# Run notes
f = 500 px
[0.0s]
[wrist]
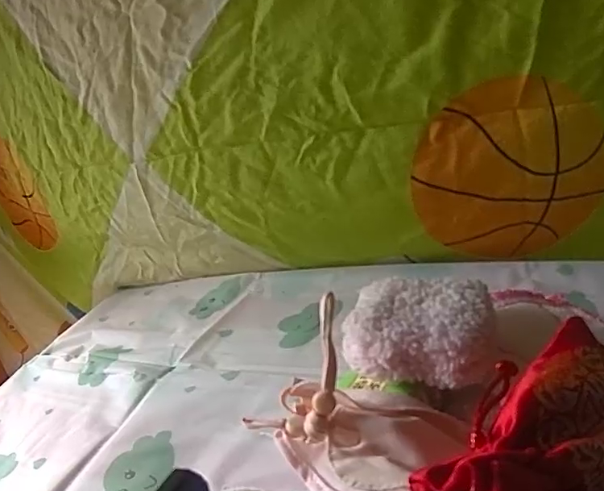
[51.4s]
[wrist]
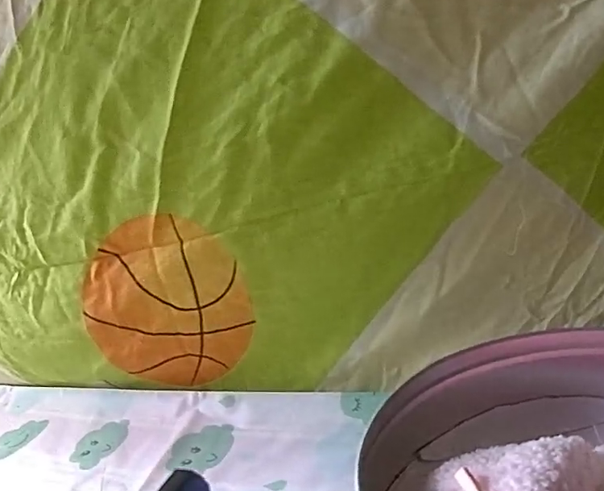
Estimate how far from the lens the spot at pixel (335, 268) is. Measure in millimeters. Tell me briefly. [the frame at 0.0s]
Somewhere near 436 millimetres.
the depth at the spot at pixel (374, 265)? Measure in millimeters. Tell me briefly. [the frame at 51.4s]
Its depth is about 332 millimetres.
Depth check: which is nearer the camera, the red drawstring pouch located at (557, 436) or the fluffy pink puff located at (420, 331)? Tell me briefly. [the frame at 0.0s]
The red drawstring pouch is closer.
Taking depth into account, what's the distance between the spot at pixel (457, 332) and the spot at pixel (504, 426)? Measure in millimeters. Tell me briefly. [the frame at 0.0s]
Around 55 millimetres, point to point.
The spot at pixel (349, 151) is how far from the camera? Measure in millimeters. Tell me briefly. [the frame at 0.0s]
Close to 360 millimetres.
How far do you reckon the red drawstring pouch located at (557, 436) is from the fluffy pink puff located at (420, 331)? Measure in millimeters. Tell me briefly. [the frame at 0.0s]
It comes to 75 millimetres.
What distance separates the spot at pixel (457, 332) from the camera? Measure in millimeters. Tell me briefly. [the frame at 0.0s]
Depth: 194 millimetres.
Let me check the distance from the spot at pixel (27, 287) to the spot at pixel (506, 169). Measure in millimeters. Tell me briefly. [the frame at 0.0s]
That's roughly 659 millimetres.
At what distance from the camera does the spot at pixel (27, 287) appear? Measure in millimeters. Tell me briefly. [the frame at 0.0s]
The depth is 659 millimetres.
